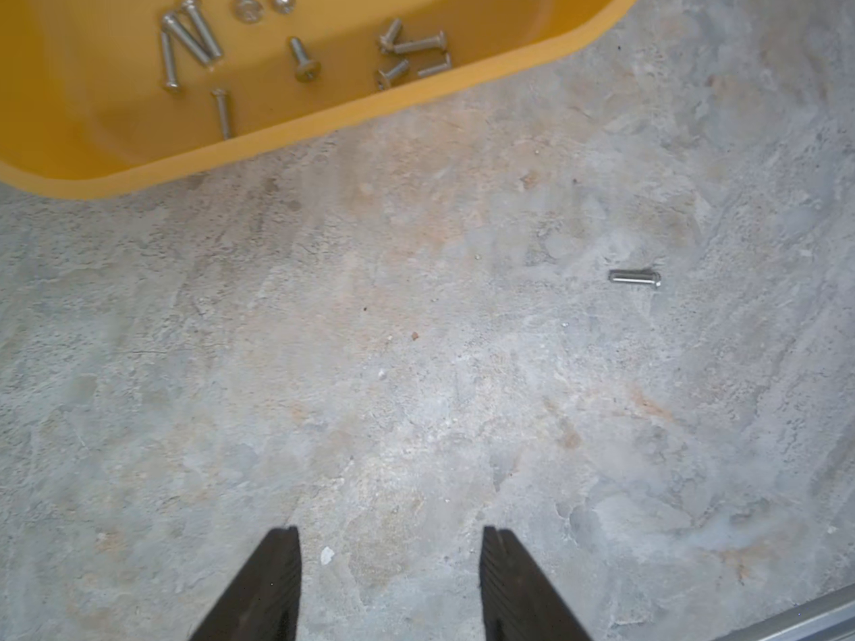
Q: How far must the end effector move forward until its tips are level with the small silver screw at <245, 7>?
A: Approx. 15.2 centimeters
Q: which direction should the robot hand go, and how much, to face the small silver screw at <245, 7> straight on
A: Left 6.2 centimeters and up 9.9 centimeters
